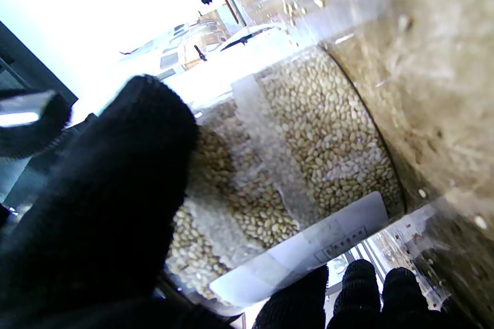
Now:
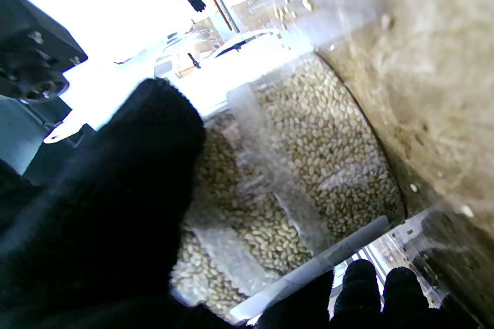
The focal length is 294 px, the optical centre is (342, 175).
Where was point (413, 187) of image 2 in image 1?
[421, 192]
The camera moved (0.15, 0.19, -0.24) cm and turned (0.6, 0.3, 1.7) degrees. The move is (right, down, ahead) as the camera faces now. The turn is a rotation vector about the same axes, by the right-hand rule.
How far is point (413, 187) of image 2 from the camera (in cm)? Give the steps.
Same point in image 1: (421, 192)
Lens distortion: small
Without the rotation = (421, 192) rotated by (-0.6, -0.3, -1.7) degrees = (420, 193)
Parallax in x = 420 - 413 = 7 px, too small to triangulate
Depth ≈ 8.3 cm
